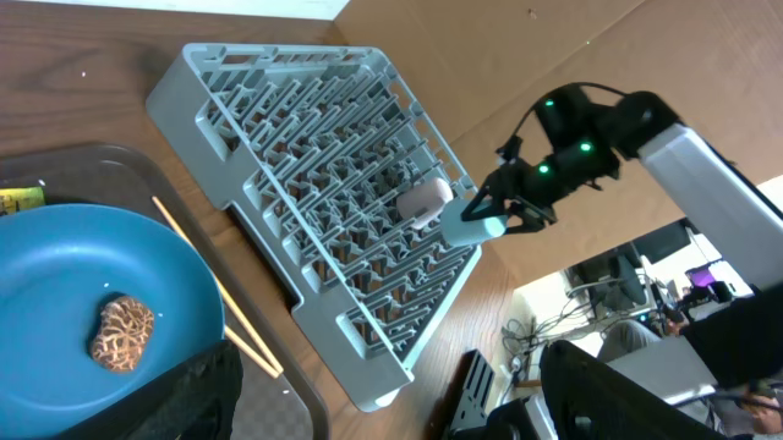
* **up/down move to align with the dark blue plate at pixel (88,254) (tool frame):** 111 millimetres down.
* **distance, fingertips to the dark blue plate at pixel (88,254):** 376 millimetres.
